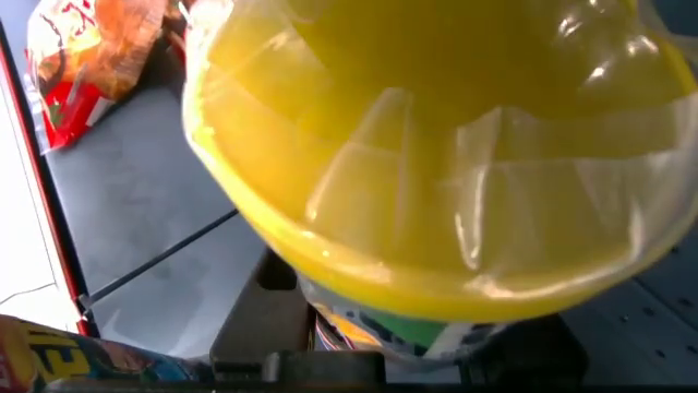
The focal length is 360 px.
Seen from the camera, the point at (146, 118) lies at a depth of 13.7 in.
Seen from the camera, the point at (658, 372) lies at a depth of 8.5 in.
Seen from the camera, the point at (123, 108) lies at a depth of 14.1 in.
Seen from the camera, the point at (97, 245) lies at a depth of 11.0 in.
